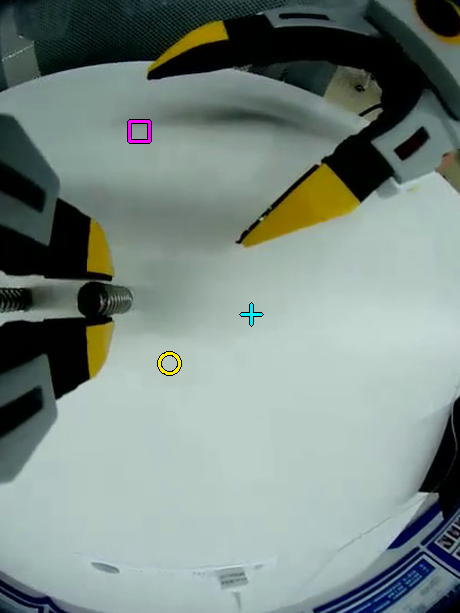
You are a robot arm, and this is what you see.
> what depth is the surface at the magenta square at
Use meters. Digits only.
0.133
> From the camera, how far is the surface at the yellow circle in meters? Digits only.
0.148
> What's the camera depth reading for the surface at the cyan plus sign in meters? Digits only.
0.159
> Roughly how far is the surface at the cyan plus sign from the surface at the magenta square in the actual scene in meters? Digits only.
0.157
